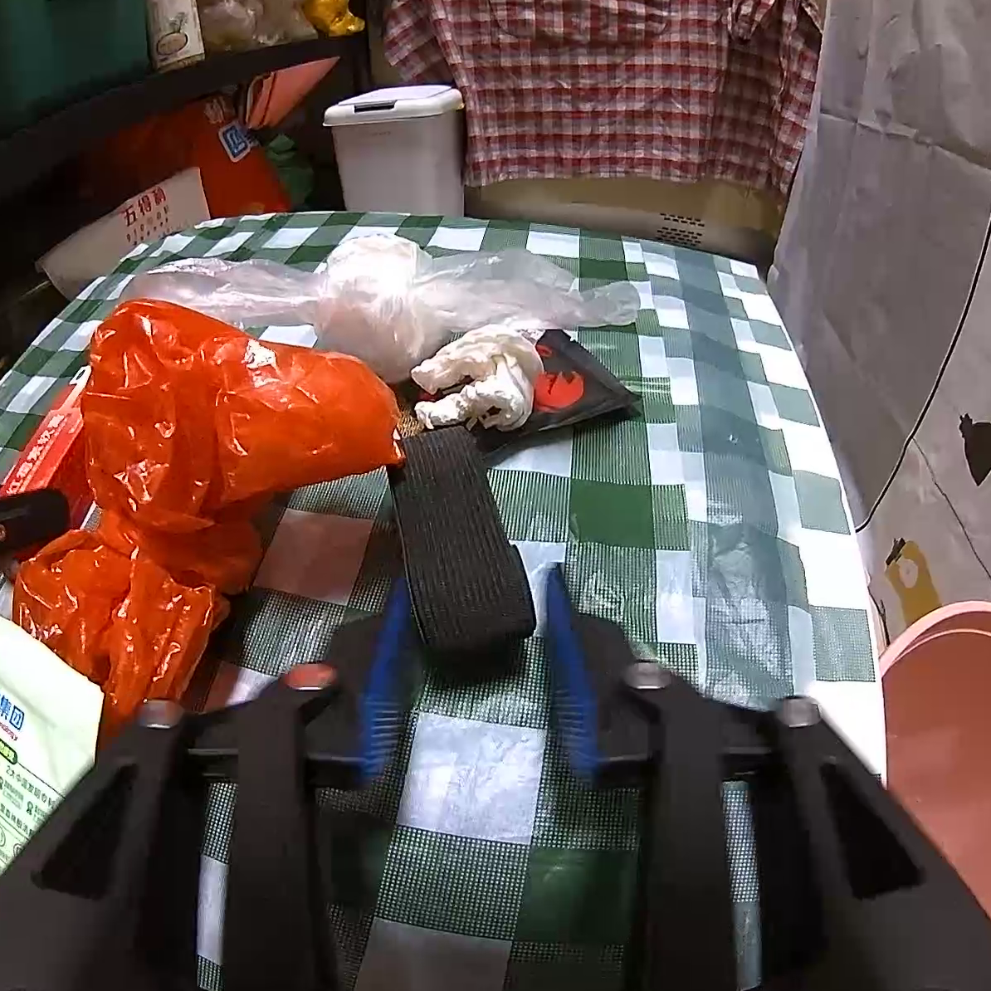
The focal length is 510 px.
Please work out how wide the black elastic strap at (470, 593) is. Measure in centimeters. 2.5 cm.
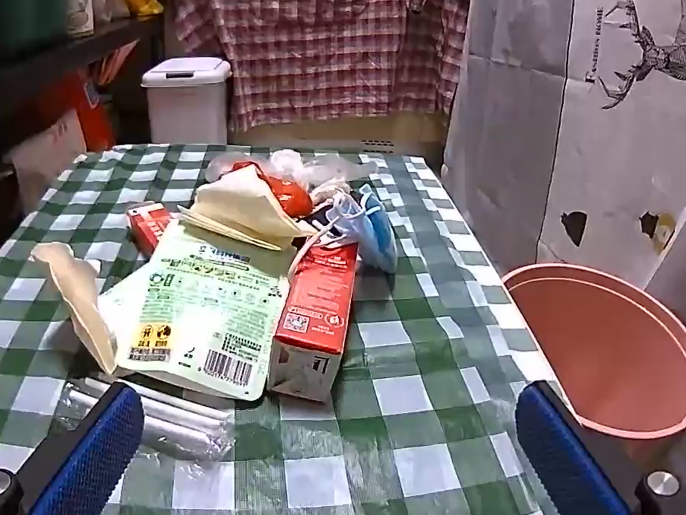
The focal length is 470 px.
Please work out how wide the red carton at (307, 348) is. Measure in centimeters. 3.9 cm.
